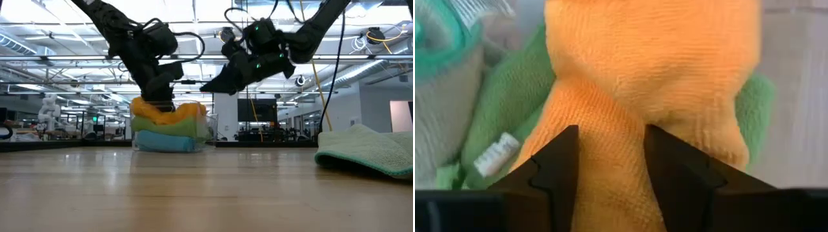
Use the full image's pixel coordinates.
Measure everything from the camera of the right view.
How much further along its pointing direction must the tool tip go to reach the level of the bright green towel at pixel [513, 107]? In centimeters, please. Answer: 1.8 cm forward.
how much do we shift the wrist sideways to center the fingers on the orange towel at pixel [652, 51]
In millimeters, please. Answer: Approximately 12 mm right.
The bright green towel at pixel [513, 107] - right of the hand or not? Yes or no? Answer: No.
